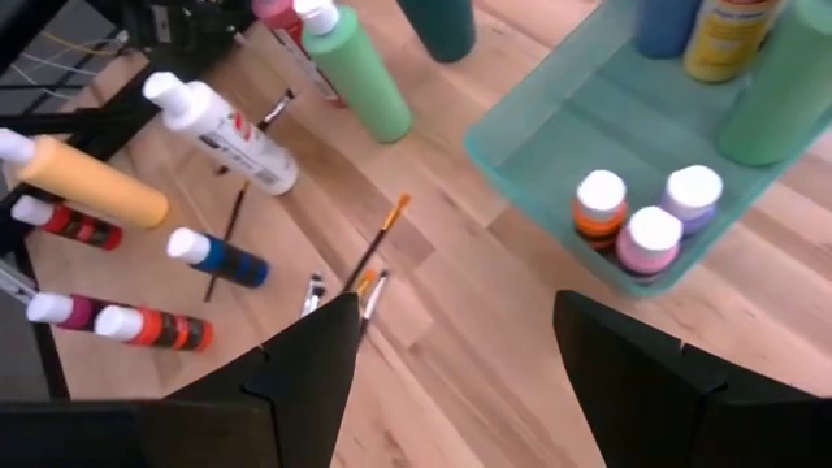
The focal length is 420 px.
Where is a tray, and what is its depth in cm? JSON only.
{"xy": [611, 111], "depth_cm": 37.9}
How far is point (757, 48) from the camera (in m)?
0.333
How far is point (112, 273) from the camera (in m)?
0.507
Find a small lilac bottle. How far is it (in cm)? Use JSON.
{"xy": [692, 195], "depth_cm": 23.7}
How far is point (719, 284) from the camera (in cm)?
30.5
